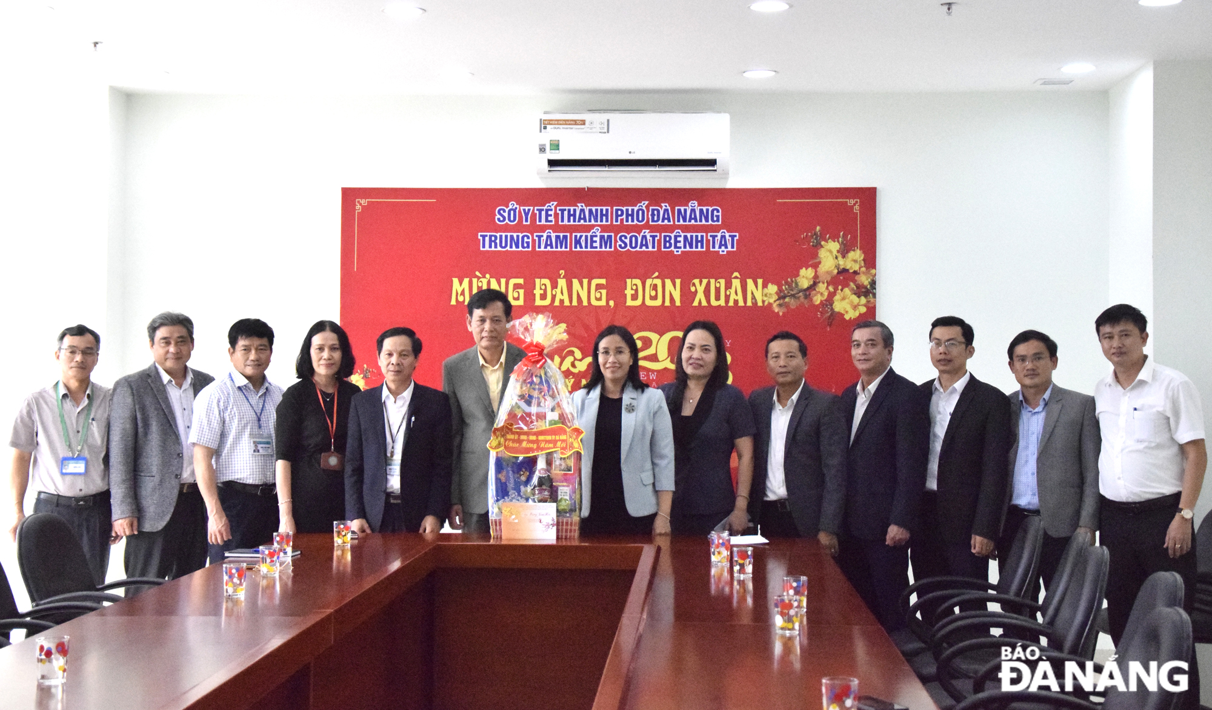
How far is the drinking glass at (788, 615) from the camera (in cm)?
241.8
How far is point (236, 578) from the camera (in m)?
2.709
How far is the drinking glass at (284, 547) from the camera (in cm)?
318.4
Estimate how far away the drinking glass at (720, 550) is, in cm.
321.3
